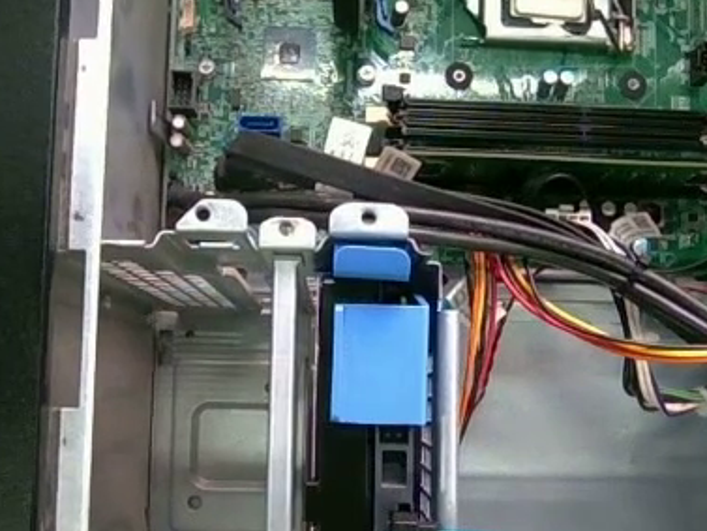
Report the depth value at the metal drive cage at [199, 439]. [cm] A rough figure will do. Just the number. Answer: 31
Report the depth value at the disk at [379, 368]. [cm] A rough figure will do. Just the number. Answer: 16
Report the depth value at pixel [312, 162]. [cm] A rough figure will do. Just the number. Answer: 24
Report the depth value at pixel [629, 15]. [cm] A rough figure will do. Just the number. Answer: 33
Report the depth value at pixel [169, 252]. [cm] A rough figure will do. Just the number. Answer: 18
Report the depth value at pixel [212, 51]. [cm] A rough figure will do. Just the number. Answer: 32
